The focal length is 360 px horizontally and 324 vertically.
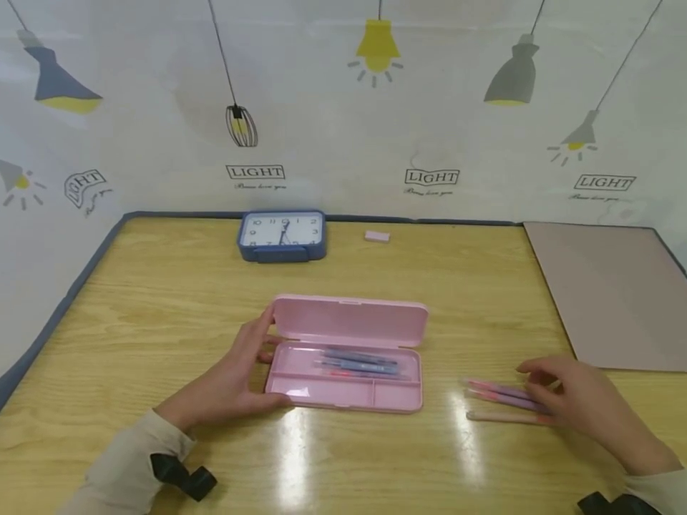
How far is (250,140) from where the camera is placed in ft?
1.81

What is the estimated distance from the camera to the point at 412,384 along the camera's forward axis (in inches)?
18.41

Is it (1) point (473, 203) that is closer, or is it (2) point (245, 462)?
(2) point (245, 462)

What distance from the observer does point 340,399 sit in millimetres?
458

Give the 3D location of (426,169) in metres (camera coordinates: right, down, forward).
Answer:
(0.136, -0.162, 0.584)

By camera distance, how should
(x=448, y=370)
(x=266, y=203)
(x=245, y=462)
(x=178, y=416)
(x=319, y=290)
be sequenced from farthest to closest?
(x=266, y=203), (x=319, y=290), (x=448, y=370), (x=245, y=462), (x=178, y=416)

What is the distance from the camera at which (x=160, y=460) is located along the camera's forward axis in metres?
0.37

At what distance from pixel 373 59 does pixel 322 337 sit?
1.329 ft

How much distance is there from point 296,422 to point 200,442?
113 millimetres

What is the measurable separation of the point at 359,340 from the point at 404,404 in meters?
0.11

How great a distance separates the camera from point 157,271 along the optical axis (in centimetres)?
62.1

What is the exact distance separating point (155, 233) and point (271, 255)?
0.23m

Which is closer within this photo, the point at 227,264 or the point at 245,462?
the point at 245,462

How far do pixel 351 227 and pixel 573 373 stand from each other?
0.43m

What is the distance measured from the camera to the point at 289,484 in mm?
418

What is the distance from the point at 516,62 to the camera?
447 mm

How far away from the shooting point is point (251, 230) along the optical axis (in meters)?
0.64

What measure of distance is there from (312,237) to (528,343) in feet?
1.26

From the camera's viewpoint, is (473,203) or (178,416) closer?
(178,416)

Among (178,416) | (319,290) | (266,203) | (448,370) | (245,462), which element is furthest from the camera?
(266,203)

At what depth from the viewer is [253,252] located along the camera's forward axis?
1.979ft

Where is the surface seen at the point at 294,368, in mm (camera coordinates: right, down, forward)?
(-66, 166, 488)

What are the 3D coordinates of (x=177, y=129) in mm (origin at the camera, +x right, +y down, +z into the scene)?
(-245, -211, 546)
